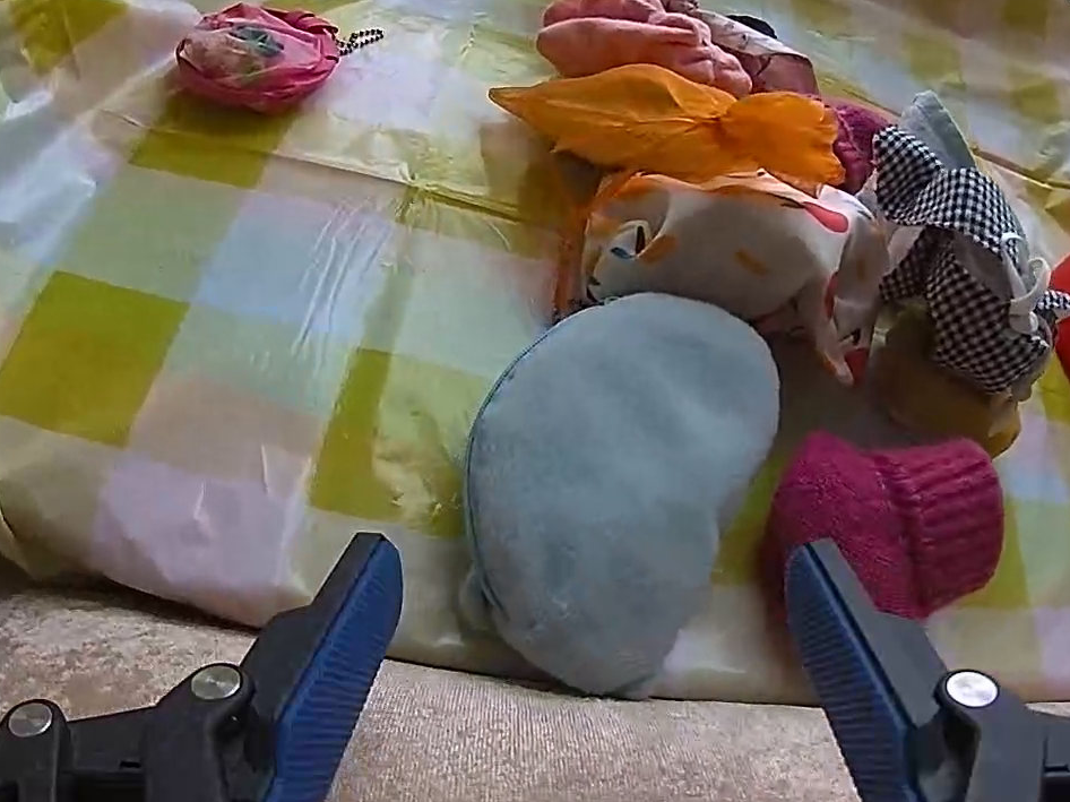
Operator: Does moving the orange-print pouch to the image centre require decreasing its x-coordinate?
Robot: yes
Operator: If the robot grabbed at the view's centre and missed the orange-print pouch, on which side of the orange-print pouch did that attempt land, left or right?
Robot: left
